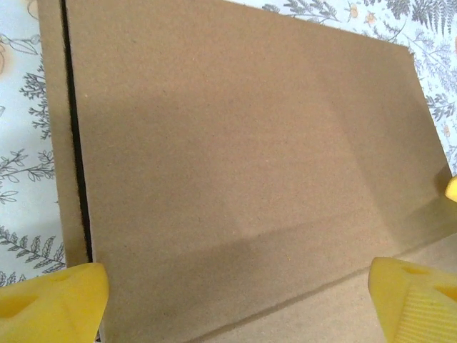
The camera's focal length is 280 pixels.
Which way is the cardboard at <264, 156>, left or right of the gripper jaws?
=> I'm going with right.
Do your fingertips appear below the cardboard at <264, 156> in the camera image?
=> Yes.
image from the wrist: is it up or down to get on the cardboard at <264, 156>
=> Direction: up.
